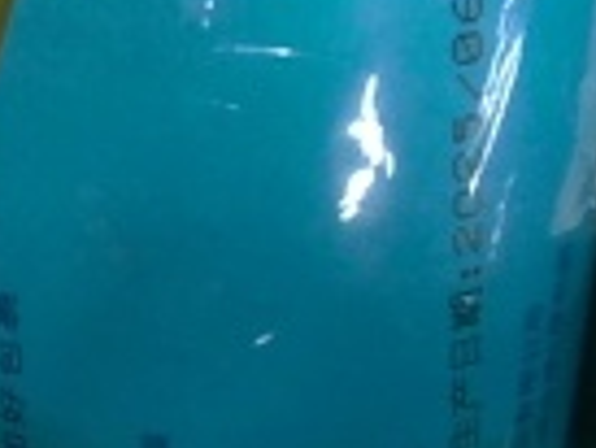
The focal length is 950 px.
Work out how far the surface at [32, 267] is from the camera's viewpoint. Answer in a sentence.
Its depth is about 72 mm.
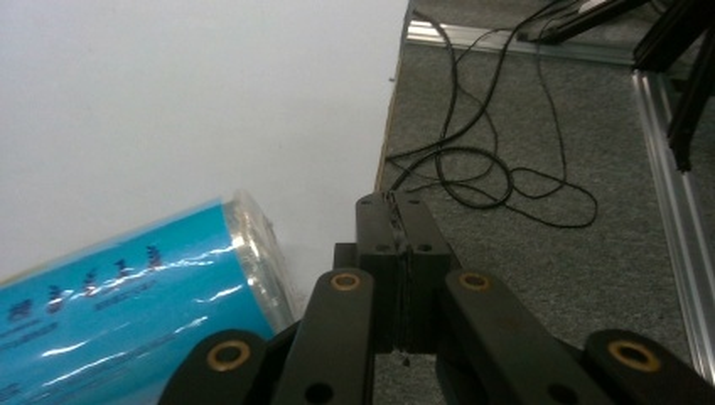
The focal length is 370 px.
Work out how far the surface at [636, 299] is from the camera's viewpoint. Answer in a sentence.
Its depth is about 792 mm.
